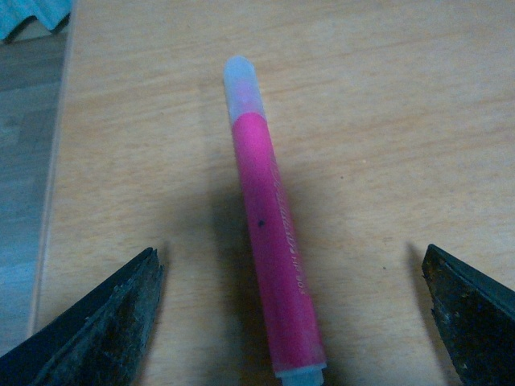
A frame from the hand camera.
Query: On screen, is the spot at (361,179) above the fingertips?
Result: yes
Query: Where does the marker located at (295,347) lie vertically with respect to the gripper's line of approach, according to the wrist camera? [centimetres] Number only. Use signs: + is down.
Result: +1.7
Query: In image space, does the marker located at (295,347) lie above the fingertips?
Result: no
